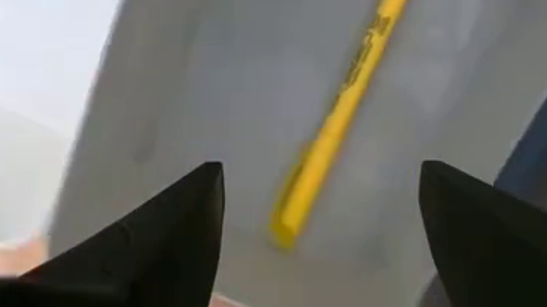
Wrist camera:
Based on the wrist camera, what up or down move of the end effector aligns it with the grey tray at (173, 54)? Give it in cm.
up: 0.4
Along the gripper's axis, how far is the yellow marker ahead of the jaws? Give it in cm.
10.7
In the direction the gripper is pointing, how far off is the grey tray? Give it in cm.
10.4
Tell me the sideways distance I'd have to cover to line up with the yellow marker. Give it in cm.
right: 1.5
